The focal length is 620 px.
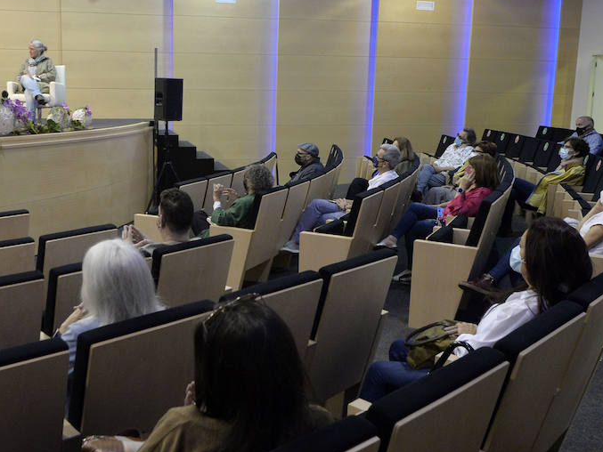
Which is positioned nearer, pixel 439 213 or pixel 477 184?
pixel 477 184

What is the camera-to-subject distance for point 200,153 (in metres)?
9.68

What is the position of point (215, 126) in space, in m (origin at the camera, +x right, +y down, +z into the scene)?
(-1.38, -1.60, 9.83)

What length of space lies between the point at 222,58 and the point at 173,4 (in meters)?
1.13

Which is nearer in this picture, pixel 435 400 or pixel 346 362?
pixel 435 400

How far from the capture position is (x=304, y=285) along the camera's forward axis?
2184mm

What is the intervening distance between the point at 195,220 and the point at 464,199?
191 cm

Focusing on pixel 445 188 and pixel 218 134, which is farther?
pixel 218 134

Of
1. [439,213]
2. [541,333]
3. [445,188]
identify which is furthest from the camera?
[445,188]

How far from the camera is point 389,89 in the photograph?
36.2 ft

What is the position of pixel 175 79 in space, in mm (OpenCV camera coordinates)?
(-1614, -1878, 7732)

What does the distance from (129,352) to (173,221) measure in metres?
1.52

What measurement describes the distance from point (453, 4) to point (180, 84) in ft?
19.1

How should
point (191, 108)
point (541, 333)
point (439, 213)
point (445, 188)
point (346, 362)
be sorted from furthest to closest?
point (191, 108)
point (445, 188)
point (439, 213)
point (346, 362)
point (541, 333)

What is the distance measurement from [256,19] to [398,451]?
9382 mm

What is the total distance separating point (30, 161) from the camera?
5269mm

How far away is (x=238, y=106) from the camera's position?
996 centimetres

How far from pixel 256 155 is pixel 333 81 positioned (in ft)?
5.96

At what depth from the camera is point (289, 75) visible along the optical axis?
10280 mm

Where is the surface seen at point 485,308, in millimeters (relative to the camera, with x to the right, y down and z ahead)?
(1143, 512, 4364)

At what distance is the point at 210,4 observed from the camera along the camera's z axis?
9409 millimetres

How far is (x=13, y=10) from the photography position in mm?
8249

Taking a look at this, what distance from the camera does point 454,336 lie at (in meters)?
2.55
